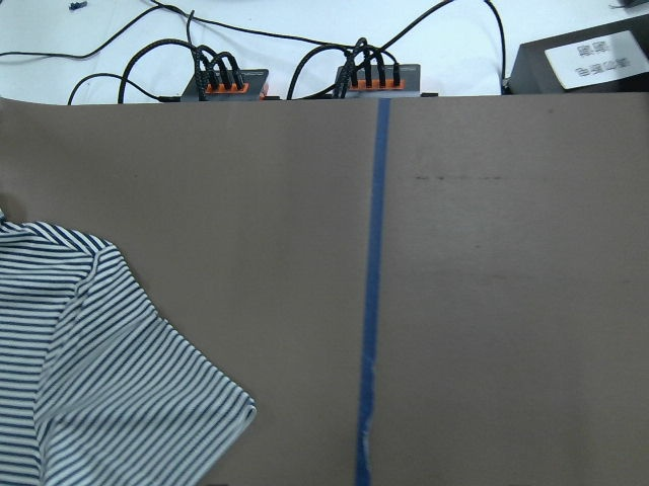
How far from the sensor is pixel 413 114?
39.8cm

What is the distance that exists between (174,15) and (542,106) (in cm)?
49.6

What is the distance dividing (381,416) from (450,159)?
0.671 ft

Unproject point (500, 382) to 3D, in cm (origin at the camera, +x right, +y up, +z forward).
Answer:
(11.6, -9.4, 31.2)

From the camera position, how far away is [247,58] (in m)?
0.582

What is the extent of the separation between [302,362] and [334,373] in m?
0.024

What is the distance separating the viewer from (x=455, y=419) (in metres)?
0.308

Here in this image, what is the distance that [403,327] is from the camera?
33.5 cm

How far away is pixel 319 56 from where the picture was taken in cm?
56.7

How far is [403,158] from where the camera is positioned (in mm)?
384

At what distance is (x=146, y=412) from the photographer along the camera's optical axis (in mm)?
338

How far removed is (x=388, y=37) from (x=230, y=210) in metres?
0.318

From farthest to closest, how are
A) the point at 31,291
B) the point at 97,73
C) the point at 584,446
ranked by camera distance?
the point at 97,73 > the point at 31,291 > the point at 584,446

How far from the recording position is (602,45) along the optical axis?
43.5 cm

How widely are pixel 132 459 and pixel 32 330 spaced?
137 millimetres

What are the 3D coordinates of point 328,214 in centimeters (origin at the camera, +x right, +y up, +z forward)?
(0.2, 2.2, 37.6)

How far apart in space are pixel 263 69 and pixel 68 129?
0.220m

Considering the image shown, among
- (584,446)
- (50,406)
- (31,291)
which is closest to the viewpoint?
(584,446)

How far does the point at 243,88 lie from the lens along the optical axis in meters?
0.526

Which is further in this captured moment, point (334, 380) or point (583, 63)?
point (583, 63)

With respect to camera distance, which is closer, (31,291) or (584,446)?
(584,446)

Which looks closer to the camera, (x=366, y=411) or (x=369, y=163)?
(x=366, y=411)

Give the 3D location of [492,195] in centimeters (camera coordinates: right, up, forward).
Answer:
(12.8, 3.5, 36.2)
